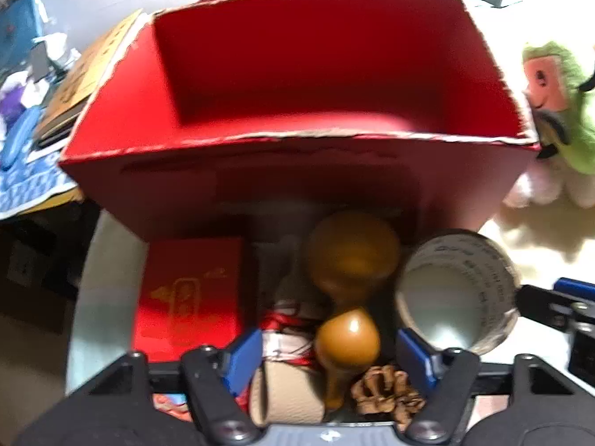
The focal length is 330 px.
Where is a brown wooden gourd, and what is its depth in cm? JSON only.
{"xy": [349, 296], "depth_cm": 19.2}
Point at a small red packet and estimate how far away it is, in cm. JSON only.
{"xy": [190, 296], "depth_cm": 21.3}
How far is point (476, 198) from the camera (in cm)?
18.9
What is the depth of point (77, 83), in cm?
36.5
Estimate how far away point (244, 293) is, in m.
0.22
